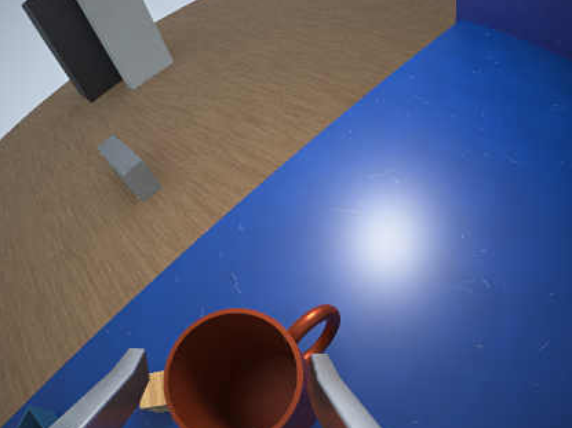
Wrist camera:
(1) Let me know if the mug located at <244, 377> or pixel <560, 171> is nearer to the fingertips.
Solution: Go with the mug located at <244, 377>.
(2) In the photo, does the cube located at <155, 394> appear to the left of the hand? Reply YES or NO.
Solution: YES.
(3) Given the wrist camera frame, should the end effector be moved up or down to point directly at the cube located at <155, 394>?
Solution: Down, as the camera sees it.
